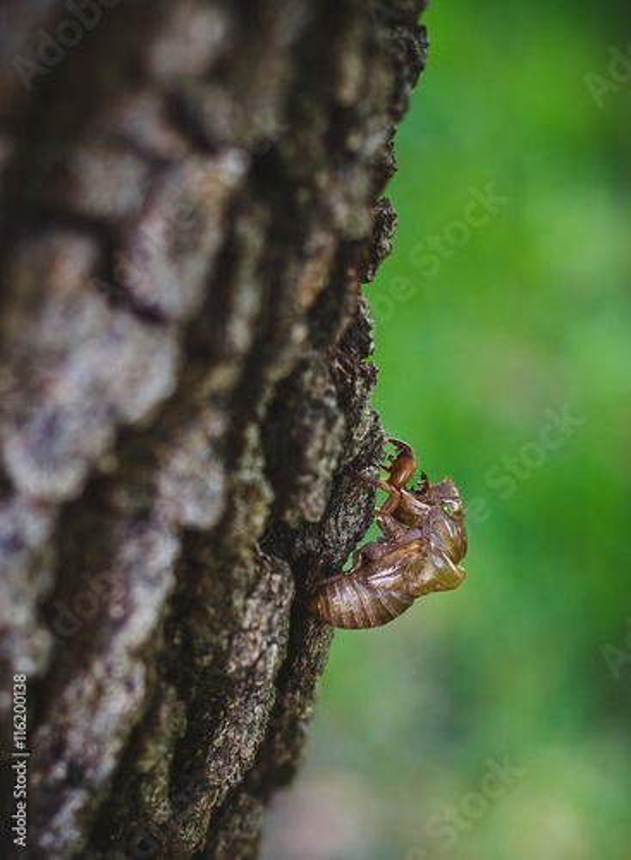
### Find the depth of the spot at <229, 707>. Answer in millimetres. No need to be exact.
approximately 136 millimetres

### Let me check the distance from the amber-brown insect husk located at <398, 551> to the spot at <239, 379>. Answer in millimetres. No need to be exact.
approximately 56 millimetres

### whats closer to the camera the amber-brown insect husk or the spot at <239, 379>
the spot at <239, 379>

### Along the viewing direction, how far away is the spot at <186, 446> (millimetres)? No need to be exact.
approximately 118 millimetres

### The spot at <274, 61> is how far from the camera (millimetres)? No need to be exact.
approximately 110 millimetres

